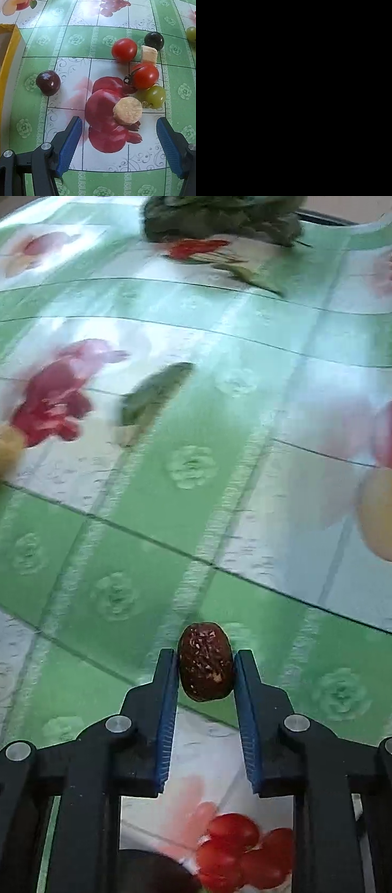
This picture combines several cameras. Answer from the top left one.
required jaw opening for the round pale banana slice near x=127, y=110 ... 3 centimeters
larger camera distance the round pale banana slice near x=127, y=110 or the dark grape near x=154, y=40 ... the dark grape
